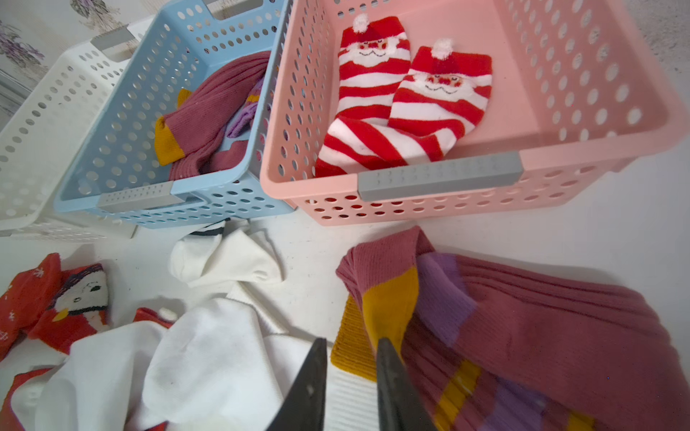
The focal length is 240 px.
The depth at point (382, 151) is 7.3 in.
The camera is separated from the maroon sock @ (523, 328) by 5.1 in.
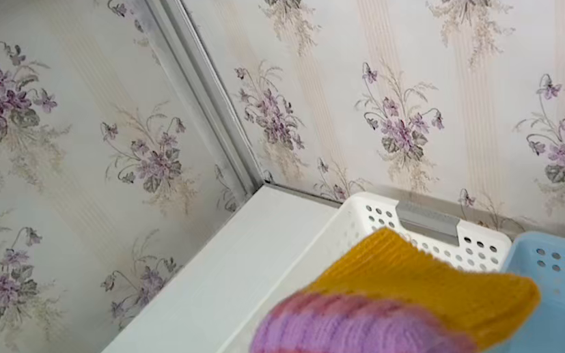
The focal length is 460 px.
The depth at point (518, 200) is 18.9 in.
The camera is separated from point (379, 10) by 18.4 in.
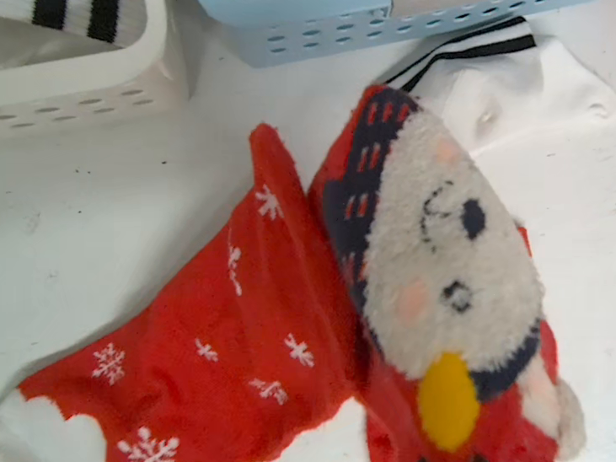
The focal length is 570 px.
The depth at point (588, 38) is 11.0 in.
The camera is separated from point (581, 105) by 10.4 in.
